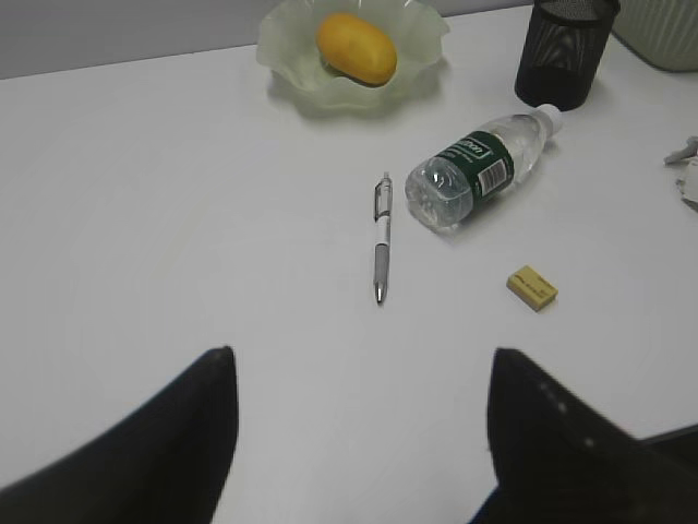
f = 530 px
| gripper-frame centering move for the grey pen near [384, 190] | right: 2.7 cm / down: 5.9 cm |
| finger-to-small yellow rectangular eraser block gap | 32.5 cm |
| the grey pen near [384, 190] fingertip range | 38.2 cm |
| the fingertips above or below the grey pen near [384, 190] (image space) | below |
